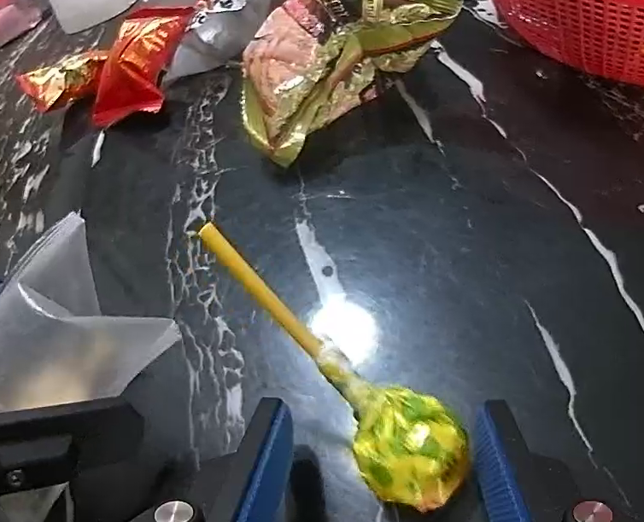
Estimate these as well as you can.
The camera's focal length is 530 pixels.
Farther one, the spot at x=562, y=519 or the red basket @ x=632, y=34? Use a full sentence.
For the spot at x=562, y=519 versus the red basket @ x=632, y=34, the deeper object is the red basket @ x=632, y=34.
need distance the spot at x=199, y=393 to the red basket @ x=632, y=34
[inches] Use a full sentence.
Measured point to point, the spot at x=199, y=393 and the red basket @ x=632, y=34 are 7.5in apart.
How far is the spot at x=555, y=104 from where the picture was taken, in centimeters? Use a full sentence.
The range from the camera to the spot at x=555, y=104 is 19.2cm.
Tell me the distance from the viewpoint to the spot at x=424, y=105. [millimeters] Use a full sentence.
From the lens, the spot at x=424, y=105 is about 208mm away.
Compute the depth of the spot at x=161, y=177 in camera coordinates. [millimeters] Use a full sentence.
The spot at x=161, y=177 is at a depth of 218mm.
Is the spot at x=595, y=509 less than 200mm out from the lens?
Yes
